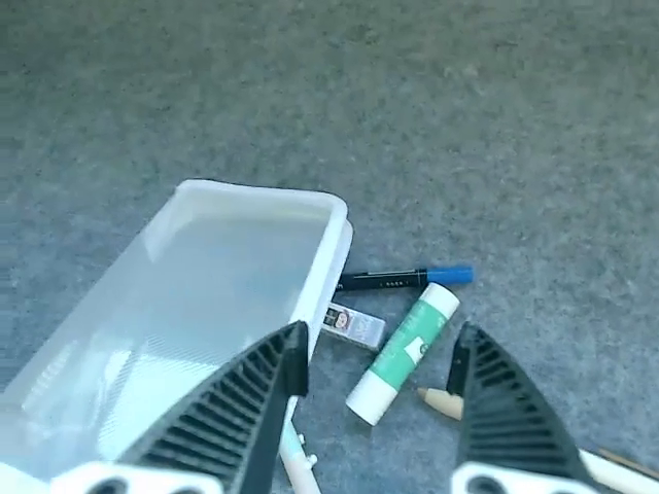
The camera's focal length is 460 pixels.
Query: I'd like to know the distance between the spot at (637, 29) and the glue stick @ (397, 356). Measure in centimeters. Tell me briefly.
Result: Best guess: 28.4 centimetres.
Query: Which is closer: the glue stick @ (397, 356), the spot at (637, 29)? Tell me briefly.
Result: Looks like the glue stick @ (397, 356).
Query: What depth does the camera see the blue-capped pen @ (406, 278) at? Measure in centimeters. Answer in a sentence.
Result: I'd estimate 27.3 centimetres.
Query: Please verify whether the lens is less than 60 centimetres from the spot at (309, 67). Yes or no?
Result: Yes
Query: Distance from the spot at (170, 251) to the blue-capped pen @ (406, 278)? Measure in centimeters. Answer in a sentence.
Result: My estimate is 17.0 centimetres.
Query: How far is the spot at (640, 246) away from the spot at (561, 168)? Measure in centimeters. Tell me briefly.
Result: Estimated: 6.5 centimetres.
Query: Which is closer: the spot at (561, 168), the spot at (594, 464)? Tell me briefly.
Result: Should be the spot at (594, 464).
